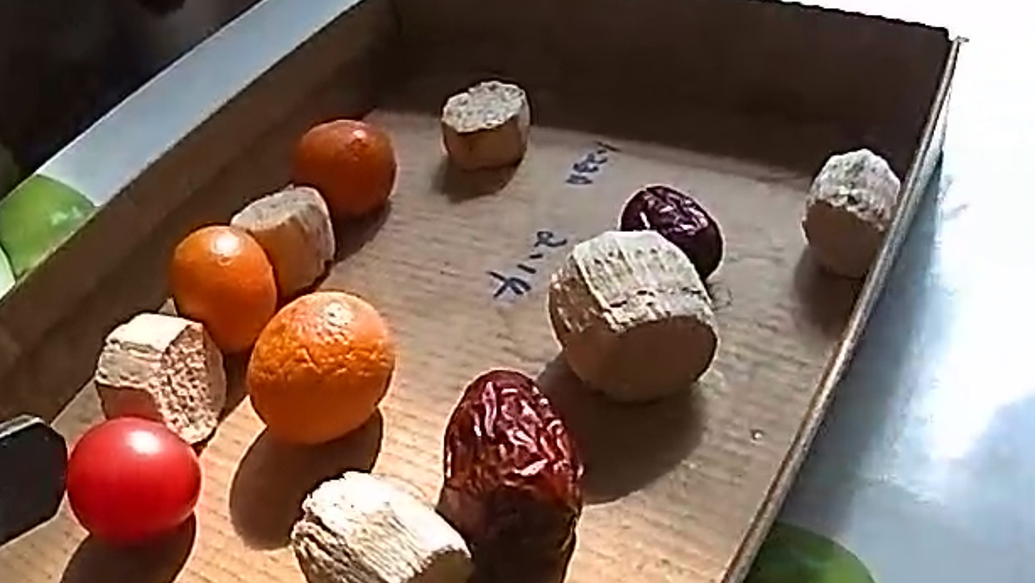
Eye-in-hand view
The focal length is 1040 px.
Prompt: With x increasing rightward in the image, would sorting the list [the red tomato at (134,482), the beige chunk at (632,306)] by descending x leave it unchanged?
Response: no

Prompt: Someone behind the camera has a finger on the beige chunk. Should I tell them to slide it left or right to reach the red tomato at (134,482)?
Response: left

